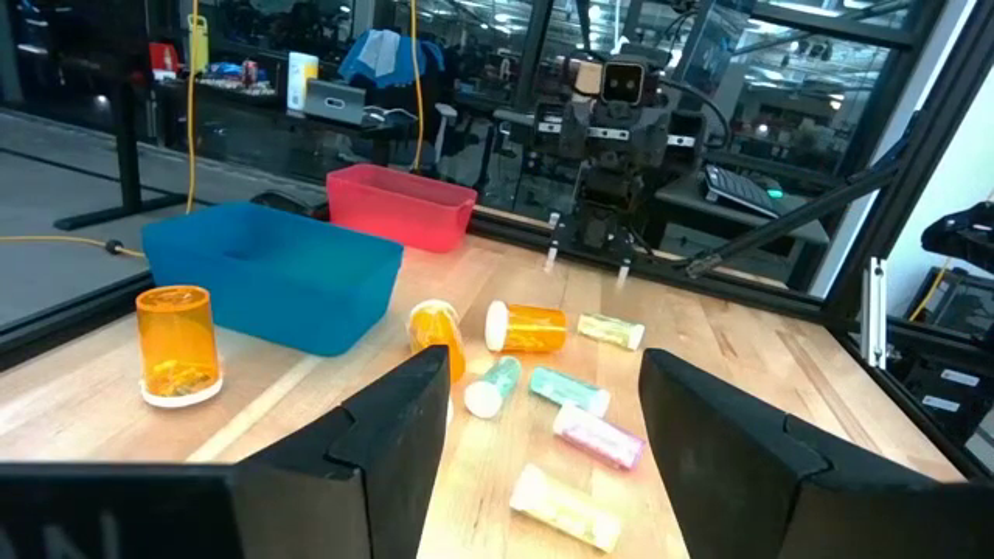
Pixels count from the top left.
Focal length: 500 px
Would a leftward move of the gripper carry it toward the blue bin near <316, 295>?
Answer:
Yes.
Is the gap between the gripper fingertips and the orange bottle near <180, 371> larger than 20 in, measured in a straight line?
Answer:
No.
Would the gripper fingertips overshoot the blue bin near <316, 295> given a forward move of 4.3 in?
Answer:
No.
